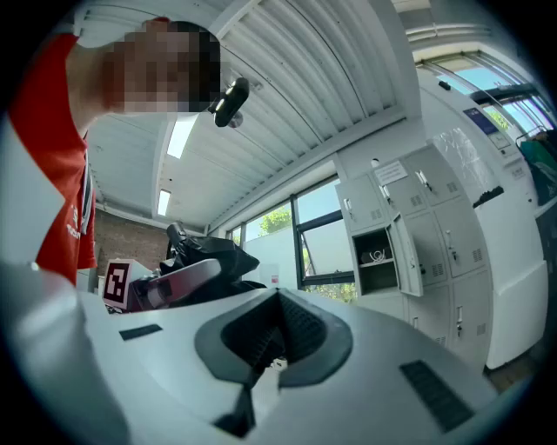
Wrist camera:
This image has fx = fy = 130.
<question>What's the depth of the surface at (262, 174) in this frame? In centimetres, please.</question>
<answer>232</answer>
<question>How far do you reckon the surface at (176, 166) is from the surface at (376, 209)? In centimetres, please.</question>
<answer>286</answer>
<question>What's the camera's distance to the surface at (376, 209)? In centimetres, please.</question>
<answer>79</answer>
<question>Along the viewing direction, how far away is the surface at (203, 221)? In centimetres, please.</question>
<answer>382</answer>
<question>Distance of the surface at (289, 231) from the lens? In centimetres, please.</question>
<answer>232</answer>
<question>Let me know the depth of the surface at (176, 166). In centimetres, please.</question>
<answer>186</answer>
